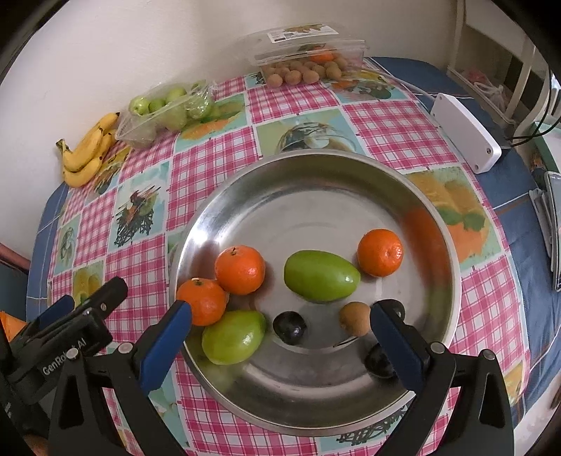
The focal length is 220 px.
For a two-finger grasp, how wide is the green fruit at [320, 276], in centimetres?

~4 cm

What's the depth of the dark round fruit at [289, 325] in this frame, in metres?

~0.15 m

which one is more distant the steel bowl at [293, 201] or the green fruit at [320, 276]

the steel bowl

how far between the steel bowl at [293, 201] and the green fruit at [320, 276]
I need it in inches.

~3 in

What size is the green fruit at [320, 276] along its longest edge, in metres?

~0.06 m

